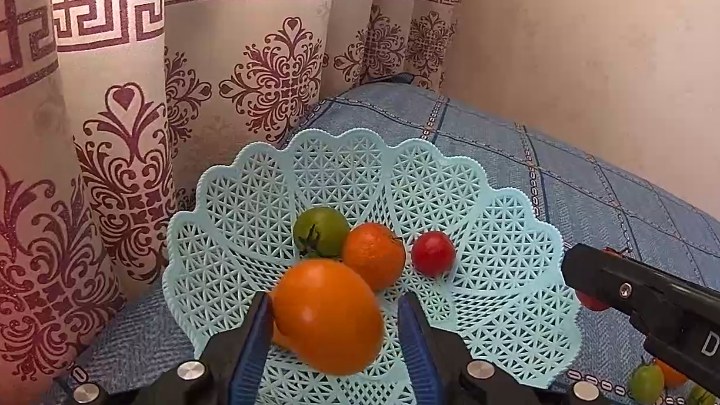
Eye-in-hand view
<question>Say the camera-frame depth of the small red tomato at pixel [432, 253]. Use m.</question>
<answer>Maybe 0.219 m.</answer>
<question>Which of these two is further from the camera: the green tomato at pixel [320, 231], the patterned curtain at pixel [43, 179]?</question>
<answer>I think the green tomato.</answer>
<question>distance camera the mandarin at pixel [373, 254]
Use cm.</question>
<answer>19.4 cm, roughly.</answer>
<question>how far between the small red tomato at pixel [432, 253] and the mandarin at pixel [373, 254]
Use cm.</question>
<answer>Best guess: 4.8 cm.</answer>
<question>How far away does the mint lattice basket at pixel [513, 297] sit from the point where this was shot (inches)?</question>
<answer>It's about 7.7 in away.</answer>
